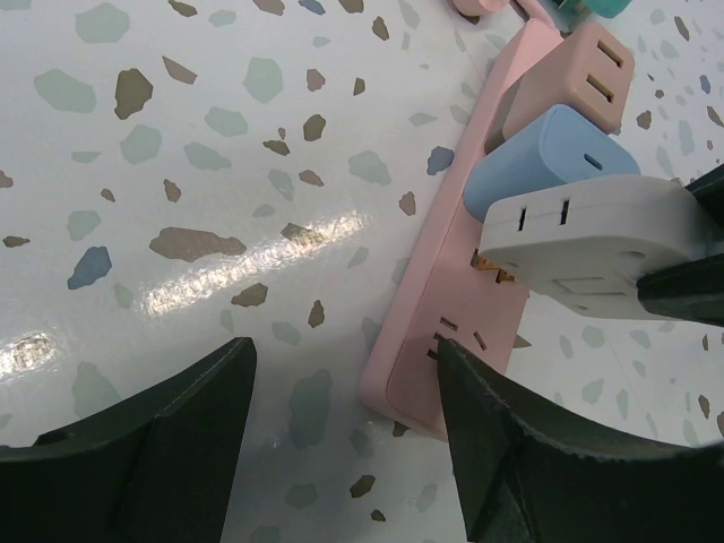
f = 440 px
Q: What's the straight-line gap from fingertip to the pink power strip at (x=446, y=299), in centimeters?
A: 4.0
